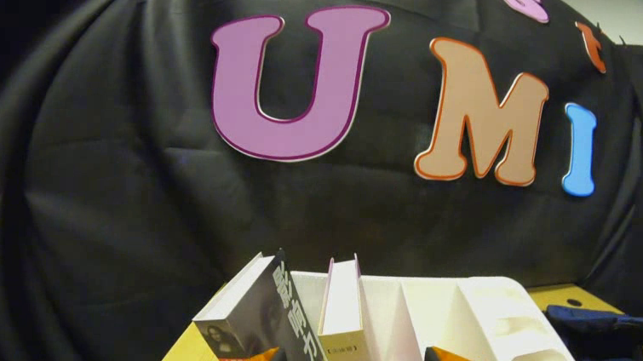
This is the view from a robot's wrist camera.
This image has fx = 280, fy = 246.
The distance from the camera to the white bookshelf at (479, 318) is 23.3 cm.
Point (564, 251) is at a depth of 49.3 cm.
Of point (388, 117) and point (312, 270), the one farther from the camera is point (312, 270).
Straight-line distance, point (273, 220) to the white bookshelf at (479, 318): 38.0 cm.
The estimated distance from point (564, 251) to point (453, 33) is 67.2 cm.
